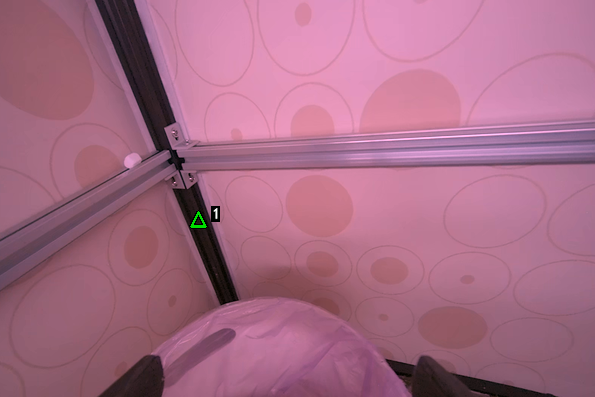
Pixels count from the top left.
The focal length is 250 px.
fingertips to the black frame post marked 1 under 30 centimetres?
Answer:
no
